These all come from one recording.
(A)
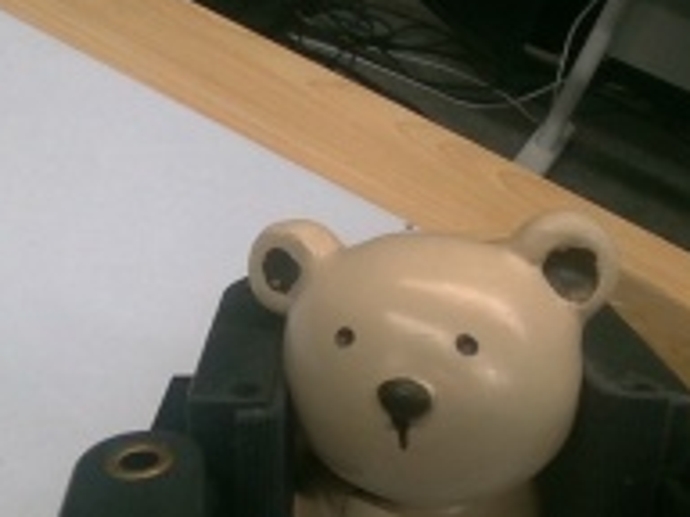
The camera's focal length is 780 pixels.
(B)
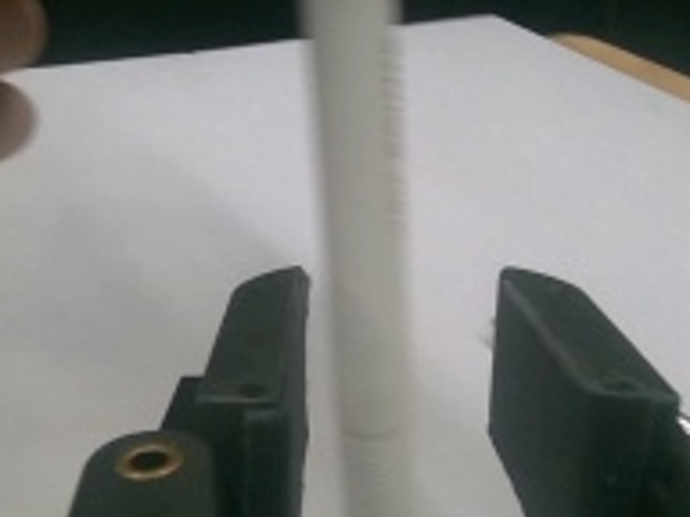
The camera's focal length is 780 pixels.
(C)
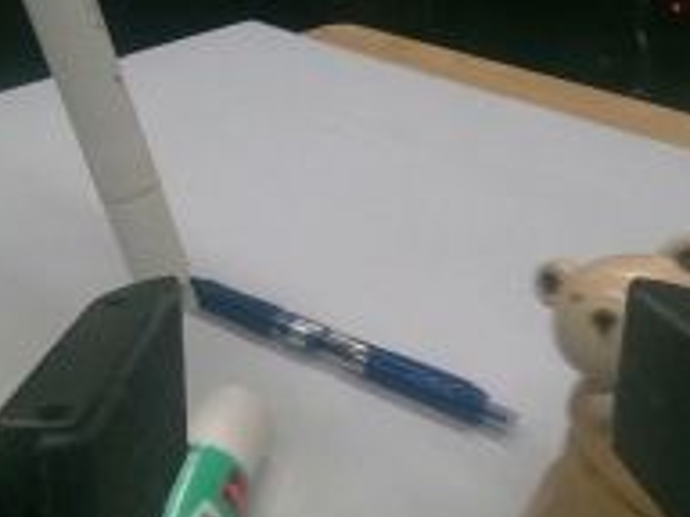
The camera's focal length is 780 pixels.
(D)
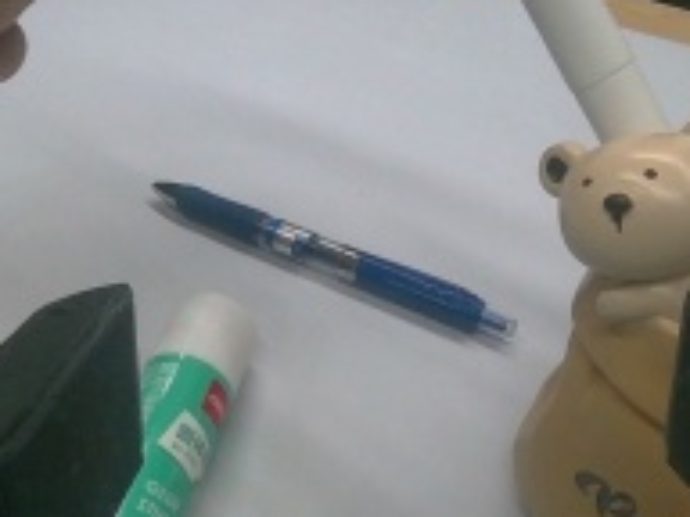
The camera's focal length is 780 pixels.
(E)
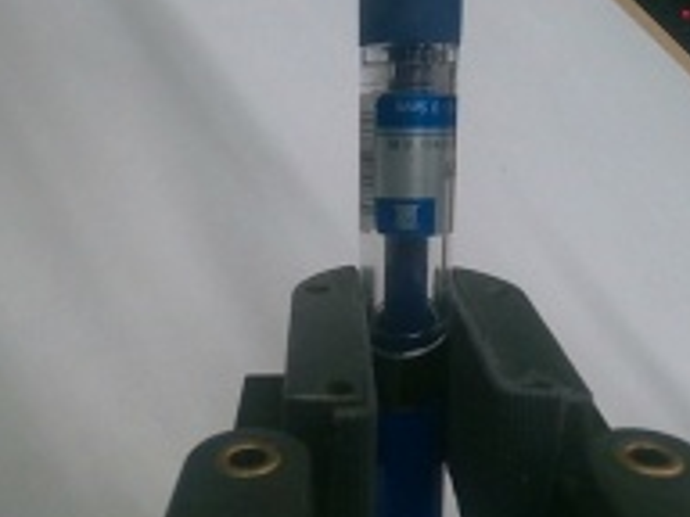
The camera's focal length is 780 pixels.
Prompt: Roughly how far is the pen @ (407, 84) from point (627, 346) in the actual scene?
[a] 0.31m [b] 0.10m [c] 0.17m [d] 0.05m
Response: [c]

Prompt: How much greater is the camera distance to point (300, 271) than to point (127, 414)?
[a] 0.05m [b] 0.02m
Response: [a]

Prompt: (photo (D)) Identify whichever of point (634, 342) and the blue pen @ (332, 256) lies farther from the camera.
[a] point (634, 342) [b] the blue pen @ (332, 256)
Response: [b]

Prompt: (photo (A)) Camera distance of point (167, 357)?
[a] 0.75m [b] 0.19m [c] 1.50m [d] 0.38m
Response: [b]

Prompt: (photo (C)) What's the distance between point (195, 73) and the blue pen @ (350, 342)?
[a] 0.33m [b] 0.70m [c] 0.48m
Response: [a]

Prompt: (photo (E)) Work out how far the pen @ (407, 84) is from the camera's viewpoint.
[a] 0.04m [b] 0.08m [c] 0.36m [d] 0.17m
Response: [b]

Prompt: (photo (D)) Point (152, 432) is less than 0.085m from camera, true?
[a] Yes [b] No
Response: [b]

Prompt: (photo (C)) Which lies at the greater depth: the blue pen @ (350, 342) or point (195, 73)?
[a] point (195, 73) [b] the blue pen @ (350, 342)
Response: [a]

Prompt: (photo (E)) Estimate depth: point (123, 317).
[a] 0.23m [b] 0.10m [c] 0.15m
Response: [c]

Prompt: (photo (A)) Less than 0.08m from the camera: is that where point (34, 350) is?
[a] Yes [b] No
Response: [b]

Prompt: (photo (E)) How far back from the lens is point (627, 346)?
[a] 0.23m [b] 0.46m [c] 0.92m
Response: [a]

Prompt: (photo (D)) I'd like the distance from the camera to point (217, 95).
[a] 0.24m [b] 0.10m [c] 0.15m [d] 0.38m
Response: [d]

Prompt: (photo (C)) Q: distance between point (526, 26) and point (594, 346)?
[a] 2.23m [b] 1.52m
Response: [b]

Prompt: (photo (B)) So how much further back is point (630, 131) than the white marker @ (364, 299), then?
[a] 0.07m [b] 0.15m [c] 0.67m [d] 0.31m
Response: [d]

